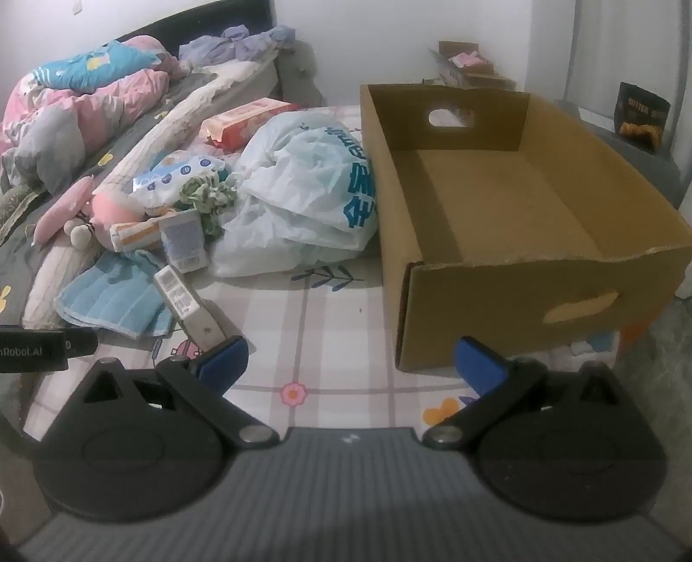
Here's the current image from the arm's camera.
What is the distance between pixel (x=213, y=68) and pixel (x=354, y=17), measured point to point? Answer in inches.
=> approximately 34.0 inches
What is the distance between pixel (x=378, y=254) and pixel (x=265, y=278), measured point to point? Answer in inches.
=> approximately 4.1 inches
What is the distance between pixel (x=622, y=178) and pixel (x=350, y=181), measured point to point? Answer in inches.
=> approximately 10.4 inches
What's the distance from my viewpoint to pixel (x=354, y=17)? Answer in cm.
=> approximately 144.6 centimetres
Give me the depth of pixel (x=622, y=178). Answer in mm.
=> approximately 222 millimetres
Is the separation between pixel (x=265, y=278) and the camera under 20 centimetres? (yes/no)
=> no
